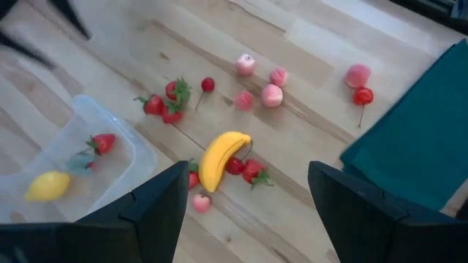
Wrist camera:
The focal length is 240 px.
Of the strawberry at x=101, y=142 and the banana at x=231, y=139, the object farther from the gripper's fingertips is the strawberry.
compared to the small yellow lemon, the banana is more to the right in this shot.
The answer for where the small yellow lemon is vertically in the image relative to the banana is down.
